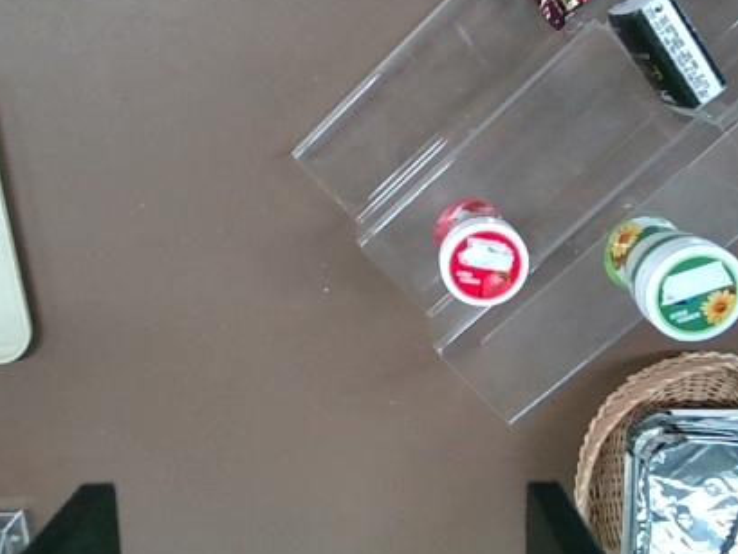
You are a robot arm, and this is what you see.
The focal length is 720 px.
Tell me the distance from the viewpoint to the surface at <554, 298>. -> 57.7 cm
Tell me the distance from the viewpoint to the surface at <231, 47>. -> 55.0 cm
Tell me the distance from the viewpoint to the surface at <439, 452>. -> 65.6 cm
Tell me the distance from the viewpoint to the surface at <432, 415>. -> 64.5 cm
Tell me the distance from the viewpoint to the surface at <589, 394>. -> 63.9 cm
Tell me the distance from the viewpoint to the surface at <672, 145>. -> 55.0 cm
